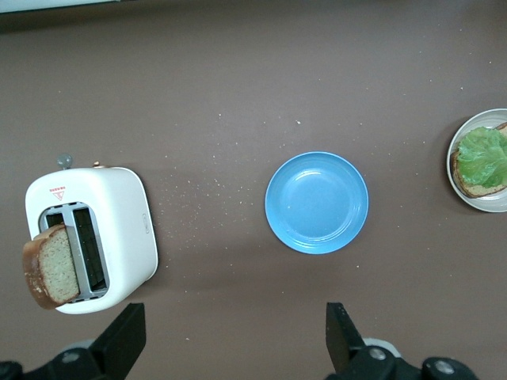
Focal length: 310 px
What is the lateral distance, with direction, from the gripper tips to the toaster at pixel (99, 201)?

My estimate is 22.3 cm to the left.

what is distance of the toaster to the camera

Close to 45.4 cm.

Tell me whether the hand should shift up or down, as the wrist camera sees it, to point at the toaster.

Up from the camera's view.

